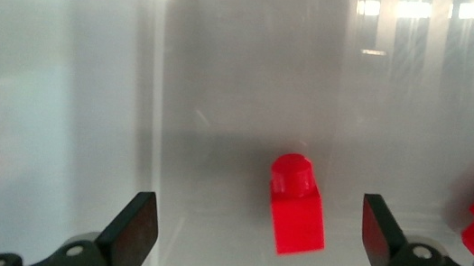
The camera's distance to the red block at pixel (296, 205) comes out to 8 inches.
